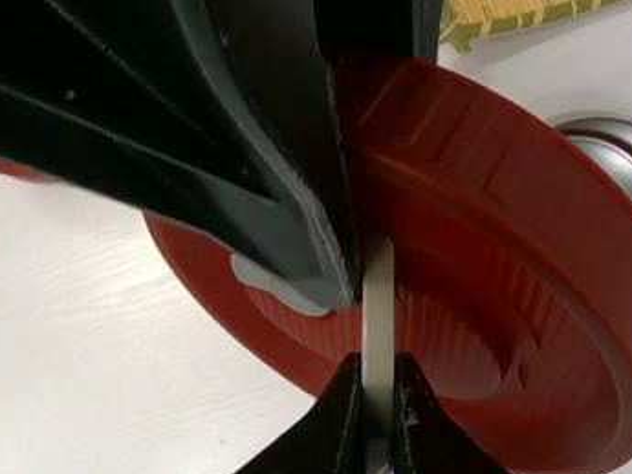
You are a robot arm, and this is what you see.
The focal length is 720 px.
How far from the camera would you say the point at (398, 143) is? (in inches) roughly 4.1 in
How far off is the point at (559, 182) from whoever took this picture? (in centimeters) roughly 10.3 cm
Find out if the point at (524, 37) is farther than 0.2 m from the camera yes
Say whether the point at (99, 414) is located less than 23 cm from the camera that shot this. no
